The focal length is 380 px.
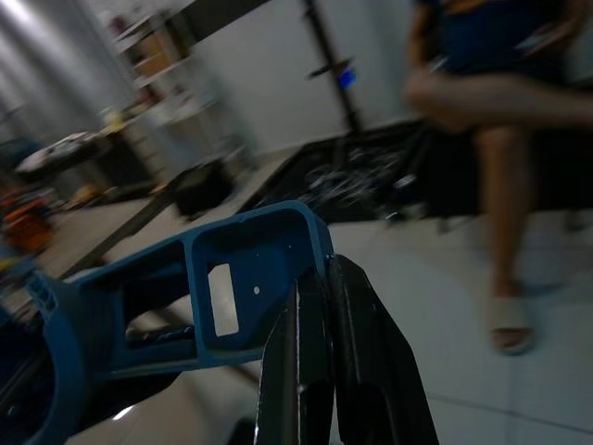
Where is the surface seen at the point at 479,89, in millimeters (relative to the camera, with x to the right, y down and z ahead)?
(420, -292, 869)

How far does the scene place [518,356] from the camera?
89.6 cm

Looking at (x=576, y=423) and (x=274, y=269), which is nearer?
(x=274, y=269)

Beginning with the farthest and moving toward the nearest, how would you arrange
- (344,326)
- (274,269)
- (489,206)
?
(489,206) > (274,269) > (344,326)

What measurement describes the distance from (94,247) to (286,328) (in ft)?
2.66

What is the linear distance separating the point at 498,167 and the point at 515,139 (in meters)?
0.07

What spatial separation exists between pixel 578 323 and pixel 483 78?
62.5 centimetres

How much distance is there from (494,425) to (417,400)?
94.6 centimetres

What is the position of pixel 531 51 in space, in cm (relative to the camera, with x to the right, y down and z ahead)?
(62.3, -43.8, 100.5)

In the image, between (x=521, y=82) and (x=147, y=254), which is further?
(x=521, y=82)

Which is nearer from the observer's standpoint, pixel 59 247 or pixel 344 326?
pixel 344 326

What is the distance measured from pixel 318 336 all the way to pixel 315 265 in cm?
3.0

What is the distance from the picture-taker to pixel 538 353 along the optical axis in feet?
2.89

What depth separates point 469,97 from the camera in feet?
2.87

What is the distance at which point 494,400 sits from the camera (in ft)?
2.77

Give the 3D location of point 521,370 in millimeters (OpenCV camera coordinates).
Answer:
(519, 358, 870)

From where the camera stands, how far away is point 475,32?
1.08m

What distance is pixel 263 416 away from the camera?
65 mm

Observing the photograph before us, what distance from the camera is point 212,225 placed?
0.398 feet

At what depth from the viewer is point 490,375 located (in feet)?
2.92

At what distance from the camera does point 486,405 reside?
0.84 meters

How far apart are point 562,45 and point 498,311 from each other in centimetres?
72.2

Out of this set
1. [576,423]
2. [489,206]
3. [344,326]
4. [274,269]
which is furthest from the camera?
[489,206]
